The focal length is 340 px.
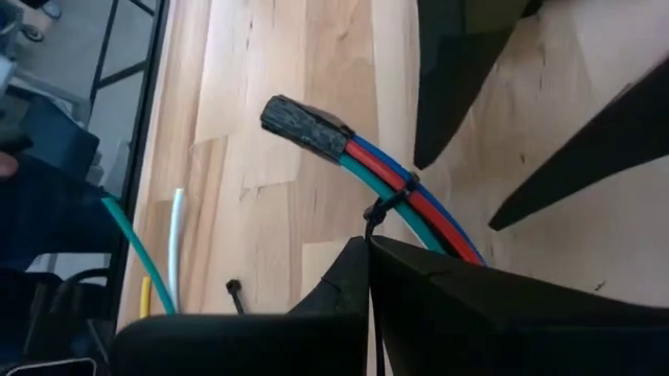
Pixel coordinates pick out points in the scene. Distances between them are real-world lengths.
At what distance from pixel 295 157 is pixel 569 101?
4.98 inches

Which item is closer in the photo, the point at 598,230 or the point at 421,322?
the point at 421,322

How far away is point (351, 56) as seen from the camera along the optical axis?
0.19 metres

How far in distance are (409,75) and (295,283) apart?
11.6 centimetres

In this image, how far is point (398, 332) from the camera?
0.07m

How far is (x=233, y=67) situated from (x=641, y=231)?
23.5cm

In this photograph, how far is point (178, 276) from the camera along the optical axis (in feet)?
0.66

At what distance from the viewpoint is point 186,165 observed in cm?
22.6

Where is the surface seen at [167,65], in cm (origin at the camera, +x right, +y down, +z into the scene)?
(-13.6, -10.2, 27.5)

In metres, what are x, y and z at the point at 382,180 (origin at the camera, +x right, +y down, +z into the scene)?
(0.017, -0.004, 0.120)

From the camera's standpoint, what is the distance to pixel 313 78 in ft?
0.65

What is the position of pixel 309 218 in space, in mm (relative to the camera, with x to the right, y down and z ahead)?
(-12, 14, 169)

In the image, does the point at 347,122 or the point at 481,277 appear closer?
the point at 481,277

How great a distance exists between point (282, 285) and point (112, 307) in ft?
0.45

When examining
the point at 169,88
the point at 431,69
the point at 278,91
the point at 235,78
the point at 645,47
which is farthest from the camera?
the point at 169,88

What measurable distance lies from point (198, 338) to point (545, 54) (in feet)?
0.54

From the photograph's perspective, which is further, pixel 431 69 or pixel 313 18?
pixel 313 18

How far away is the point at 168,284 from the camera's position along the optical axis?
19.9 centimetres

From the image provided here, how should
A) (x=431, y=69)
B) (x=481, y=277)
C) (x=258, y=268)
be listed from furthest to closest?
1. (x=258, y=268)
2. (x=431, y=69)
3. (x=481, y=277)

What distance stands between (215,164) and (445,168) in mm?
139

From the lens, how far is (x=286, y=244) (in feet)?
0.56

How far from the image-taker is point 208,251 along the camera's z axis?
7.58 inches

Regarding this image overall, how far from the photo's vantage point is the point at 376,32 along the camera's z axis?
0.19m
